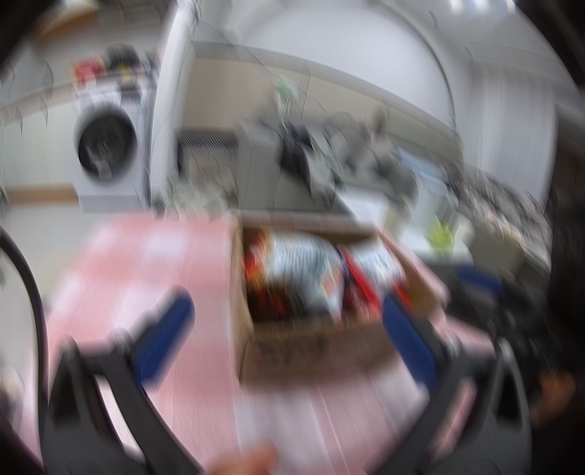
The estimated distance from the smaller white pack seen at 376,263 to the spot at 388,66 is 307 cm.
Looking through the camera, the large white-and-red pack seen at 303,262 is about 23 cm away.
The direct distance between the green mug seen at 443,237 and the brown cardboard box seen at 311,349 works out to 108 cm.
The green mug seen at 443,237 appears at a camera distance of 95 cm.
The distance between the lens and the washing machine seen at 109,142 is 129 cm.
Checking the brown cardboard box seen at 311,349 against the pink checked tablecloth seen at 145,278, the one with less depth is the brown cardboard box.
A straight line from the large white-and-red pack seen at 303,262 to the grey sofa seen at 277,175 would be 151 cm long.
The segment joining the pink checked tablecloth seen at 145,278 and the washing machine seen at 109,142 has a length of 171 cm.
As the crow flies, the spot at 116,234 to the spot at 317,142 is 187 cm.
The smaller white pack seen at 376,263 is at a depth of 27 cm.
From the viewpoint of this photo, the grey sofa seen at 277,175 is 166 cm away.
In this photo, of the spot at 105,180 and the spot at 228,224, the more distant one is the spot at 105,180.
